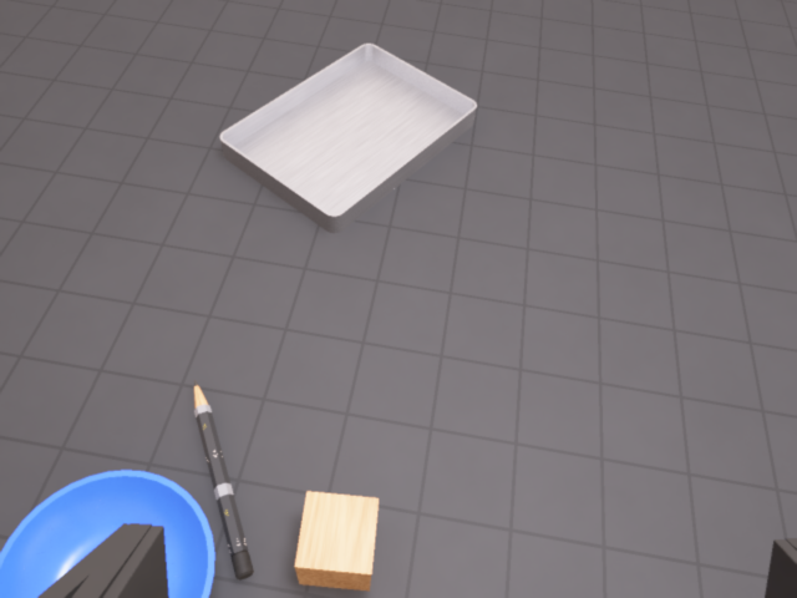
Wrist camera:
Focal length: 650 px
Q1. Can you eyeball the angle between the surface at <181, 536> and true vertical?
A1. 46°

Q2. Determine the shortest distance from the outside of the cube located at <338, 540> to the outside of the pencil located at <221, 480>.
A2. 1in

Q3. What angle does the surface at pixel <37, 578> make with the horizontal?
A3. 44°

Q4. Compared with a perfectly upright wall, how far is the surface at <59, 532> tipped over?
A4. 42°

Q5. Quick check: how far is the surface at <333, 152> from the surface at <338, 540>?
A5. 12in

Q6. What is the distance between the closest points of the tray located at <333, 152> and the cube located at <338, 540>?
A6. 8in

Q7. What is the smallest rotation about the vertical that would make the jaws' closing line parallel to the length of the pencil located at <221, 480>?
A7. 67°

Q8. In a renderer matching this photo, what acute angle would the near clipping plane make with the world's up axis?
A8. 54°

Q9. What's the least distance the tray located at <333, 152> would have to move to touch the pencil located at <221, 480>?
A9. 6in

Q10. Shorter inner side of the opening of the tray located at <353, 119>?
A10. 5in

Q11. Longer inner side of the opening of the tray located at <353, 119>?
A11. 7in

